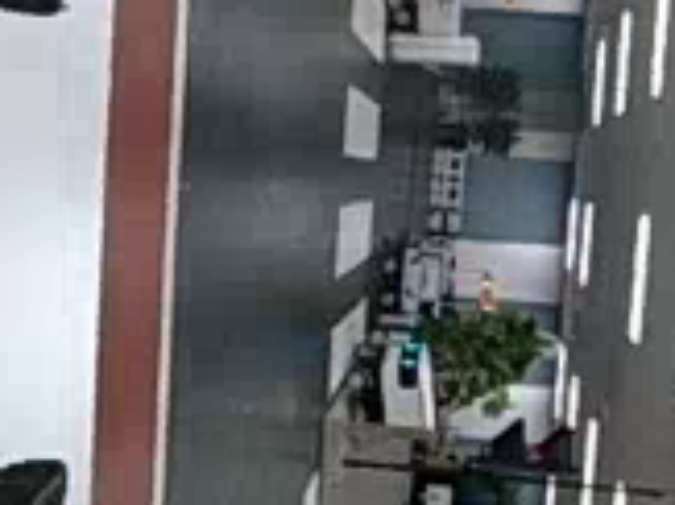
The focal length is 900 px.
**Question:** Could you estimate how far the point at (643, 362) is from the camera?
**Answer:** 8.19 metres.

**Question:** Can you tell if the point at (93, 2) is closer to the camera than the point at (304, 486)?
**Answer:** Yes.

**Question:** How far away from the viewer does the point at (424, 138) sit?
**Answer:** 11.78 metres.

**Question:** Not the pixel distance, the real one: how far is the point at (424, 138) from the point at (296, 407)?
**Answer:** 6.71 metres.

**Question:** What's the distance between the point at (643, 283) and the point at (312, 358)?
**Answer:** 3.77 metres.

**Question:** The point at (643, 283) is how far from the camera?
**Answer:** 8.29 metres.

